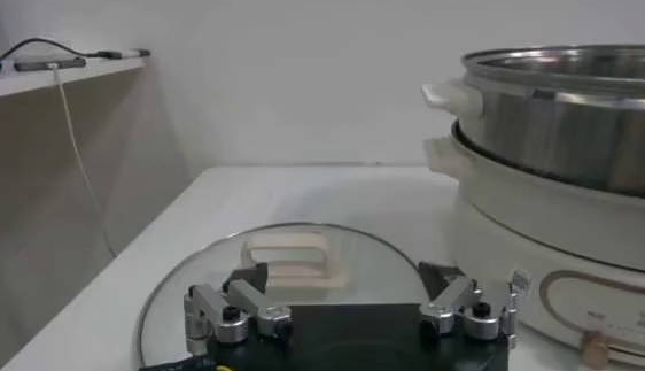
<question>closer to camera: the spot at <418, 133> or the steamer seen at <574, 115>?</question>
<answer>steamer seen at <574, 115></answer>
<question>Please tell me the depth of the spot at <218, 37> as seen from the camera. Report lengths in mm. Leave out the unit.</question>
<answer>654</answer>
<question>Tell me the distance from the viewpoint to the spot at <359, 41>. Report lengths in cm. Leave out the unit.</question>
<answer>63.1</answer>
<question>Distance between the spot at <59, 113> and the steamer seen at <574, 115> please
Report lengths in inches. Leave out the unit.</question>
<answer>33.2</answer>
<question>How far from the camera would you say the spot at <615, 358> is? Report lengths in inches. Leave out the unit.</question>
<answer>11.3</answer>
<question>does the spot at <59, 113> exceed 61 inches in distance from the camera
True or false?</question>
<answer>false</answer>
